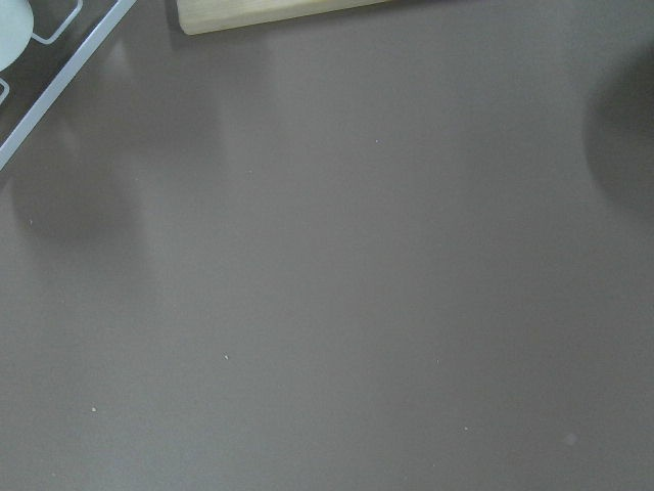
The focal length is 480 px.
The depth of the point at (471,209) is 364 mm.
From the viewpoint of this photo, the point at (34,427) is 364 mm away.
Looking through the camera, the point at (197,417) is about 362 mm away.
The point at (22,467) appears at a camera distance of 363 mm.
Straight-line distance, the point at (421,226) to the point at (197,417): 224 mm.
